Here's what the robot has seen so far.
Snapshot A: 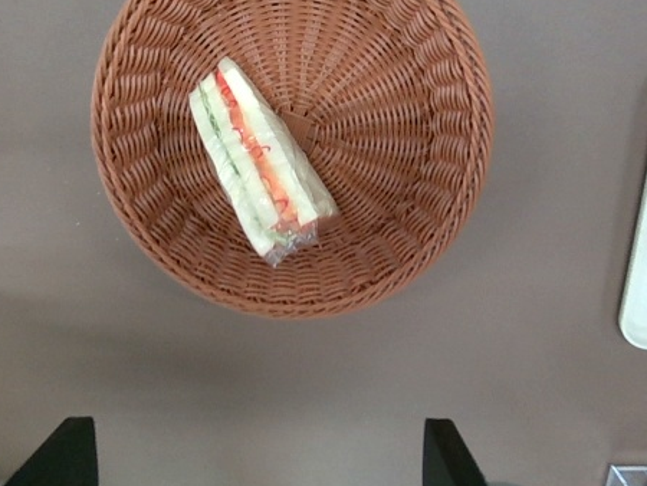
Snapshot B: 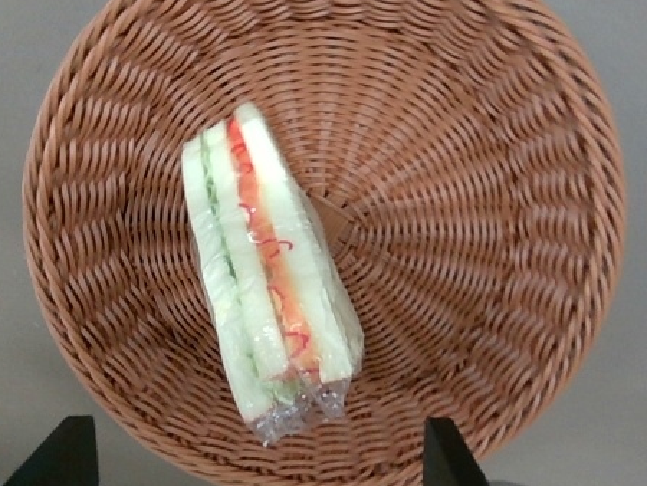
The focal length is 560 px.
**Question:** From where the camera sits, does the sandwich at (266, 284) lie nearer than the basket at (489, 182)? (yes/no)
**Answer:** yes

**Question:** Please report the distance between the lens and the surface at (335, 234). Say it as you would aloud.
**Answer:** thirty-one centimetres

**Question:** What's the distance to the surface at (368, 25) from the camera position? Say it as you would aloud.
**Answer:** twenty-nine centimetres

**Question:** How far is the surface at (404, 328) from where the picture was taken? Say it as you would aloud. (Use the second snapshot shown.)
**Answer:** thirty-two centimetres

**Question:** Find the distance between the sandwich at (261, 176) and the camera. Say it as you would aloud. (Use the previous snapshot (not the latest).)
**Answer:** thirty-seven centimetres

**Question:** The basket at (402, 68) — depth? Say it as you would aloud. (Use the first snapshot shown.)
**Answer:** forty-three centimetres

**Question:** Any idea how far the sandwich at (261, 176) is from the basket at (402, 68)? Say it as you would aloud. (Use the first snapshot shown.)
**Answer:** fifteen centimetres

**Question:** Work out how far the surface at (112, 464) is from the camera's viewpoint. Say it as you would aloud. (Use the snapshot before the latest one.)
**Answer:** fifty-nine centimetres

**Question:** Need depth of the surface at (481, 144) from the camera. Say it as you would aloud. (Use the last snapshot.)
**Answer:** thirty centimetres

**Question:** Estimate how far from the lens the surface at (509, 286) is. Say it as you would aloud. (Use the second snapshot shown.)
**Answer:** thirty-one centimetres

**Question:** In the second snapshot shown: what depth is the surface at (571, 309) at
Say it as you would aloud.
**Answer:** twenty-eight centimetres

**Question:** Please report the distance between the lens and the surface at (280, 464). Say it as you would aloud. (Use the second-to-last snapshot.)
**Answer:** fifty-nine centimetres

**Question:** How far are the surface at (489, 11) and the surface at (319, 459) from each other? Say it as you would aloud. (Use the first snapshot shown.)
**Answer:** forty-five centimetres

